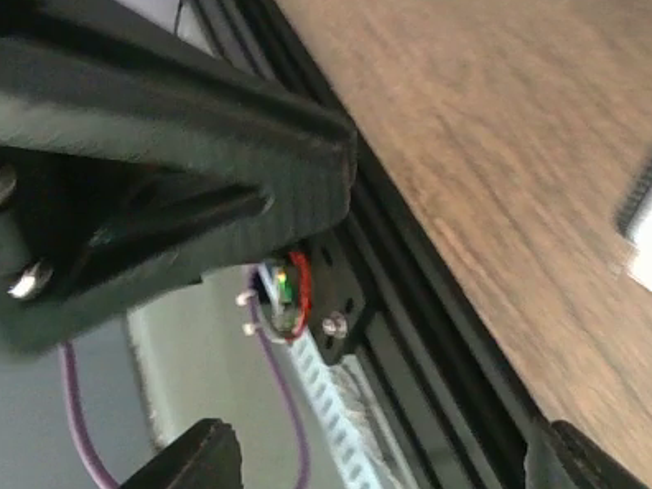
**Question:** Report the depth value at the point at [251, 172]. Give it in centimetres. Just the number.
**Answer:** 11.9

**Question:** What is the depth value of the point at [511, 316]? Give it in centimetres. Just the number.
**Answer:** 26.1

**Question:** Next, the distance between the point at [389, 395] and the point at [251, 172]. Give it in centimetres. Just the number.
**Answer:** 25.0

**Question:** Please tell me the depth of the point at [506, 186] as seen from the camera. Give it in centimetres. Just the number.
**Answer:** 25.7

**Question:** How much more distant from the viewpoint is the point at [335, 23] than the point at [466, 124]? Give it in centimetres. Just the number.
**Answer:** 9.1

